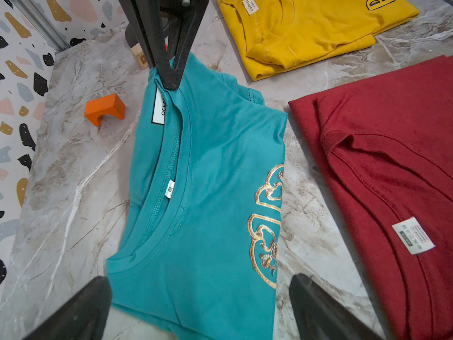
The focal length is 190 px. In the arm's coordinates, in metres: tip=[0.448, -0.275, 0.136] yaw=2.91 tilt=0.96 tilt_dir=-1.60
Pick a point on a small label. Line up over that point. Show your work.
Small label: pixel (414, 237)
Spot straight below the gripper: (231, 279)
Error right in the image ≈ 0.160 m
Error up in the image ≈ 0.029 m
Image right, in the arm's axes = (cos(yaw), sin(yaw)) = (cos(2.91), sin(2.91)) = (-0.973, 0.230)
Image up, in the arm's axes = (-sin(yaw), cos(yaw)) = (-0.230, -0.973)
Move = error right * image right + error up * image up = 0.160 * (-0.973, 0.230) + 0.029 * (-0.230, -0.973) = (-0.162, 0.009) m
Target = tip + move = (0.448, -0.275) + (-0.162, 0.009) = (0.286, -0.266) m
Distance to move = sqrt((-0.162)^2 + 0.009^2) = 0.162 m
Lined up to begin with (within 0.02 m)? 0.162 >= 0.02, so no
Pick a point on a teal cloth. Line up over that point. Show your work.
Teal cloth: pixel (191, 269)
Spot straight below the gripper: (231, 279)
Error right in the image ≈ -0.040 m
Error up in the image ≈ 0.008 m
Image right, in the arm's axes = (cos(yaw), sin(yaw)) = (cos(2.91), sin(2.91)) = (-0.973, 0.230)
Image up, in the arm's axes = (-sin(yaw), cos(yaw)) = (-0.230, -0.973)
Move = error right * image right + error up * image up = -0.040 * (-0.973, 0.230) + 0.008 * (-0.230, -0.973) = (0.037, -0.017) m
Target = tip + move = (0.448, -0.275) + (0.037, -0.017) = (0.485, -0.292) m
Distance to move = sqrt(0.037^2 + (-0.017)^2) = 0.041 m
Lined up to begin with (within 0.02 m)? 0.041 >= 0.02, so no
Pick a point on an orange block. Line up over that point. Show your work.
Orange block: pixel (106, 105)
Spot straight below the gripper: (231, 279)
Error right in the image ≈ -0.185 m
Error up in the image ≈ 0.240 m
Image right, in the arm's axes = (cos(yaw), sin(yaw)) = (cos(2.91), sin(2.91)) = (-0.973, 0.230)
Image up, in the arm's axes = (-sin(yaw), cos(yaw)) = (-0.230, -0.973)
Move = error right * image right + error up * image up = -0.185 * (-0.973, 0.230) + 0.240 * (-0.230, -0.973) = (0.125, -0.276) m
Target = tip + move = (0.448, -0.275) + (0.125, -0.276) = (0.573, -0.551) m
Distance to move = sqrt(0.125^2 + (-0.276)^2) = 0.303 m
Lined up to begin with (within 0.02 m)? 0.303 >= 0.02, so no
